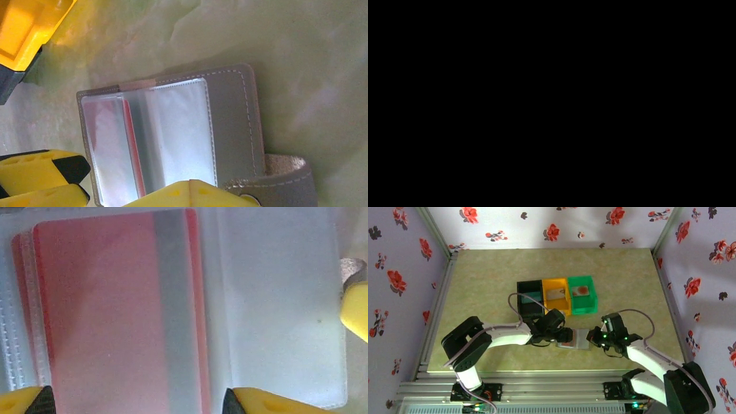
- how far left right up down to get on the red credit card at (107, 342)
Tell me briefly.
- 0.9 cm left and 0.1 cm up, roughly.
- Can you tell how far the red credit card at (107, 342) is from the camera? Tell me briefly.
- The depth is 10.7 cm.
